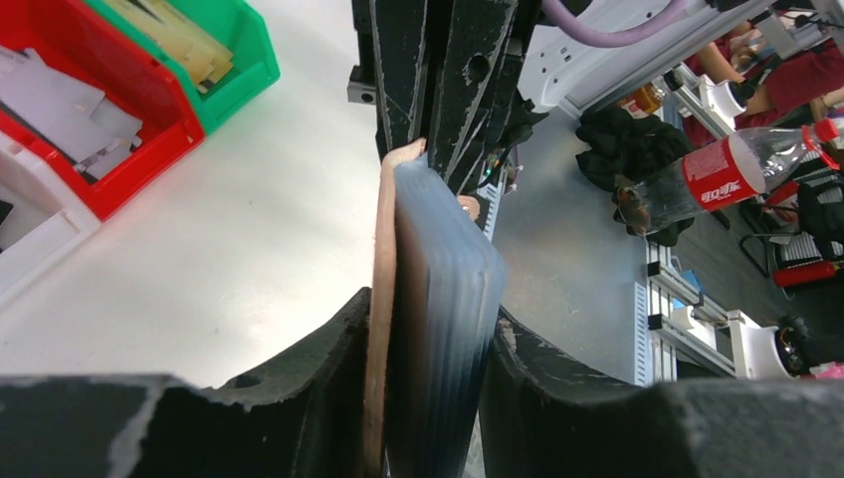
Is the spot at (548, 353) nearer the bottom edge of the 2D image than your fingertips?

Yes.

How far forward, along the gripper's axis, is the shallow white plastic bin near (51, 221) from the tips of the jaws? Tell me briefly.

Approx. 130 mm.

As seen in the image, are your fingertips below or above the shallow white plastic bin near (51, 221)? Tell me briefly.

In the image, the fingertips are below the shallow white plastic bin near (51, 221).

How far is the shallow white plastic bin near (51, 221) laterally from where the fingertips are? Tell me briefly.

Just about 273 mm to the left.

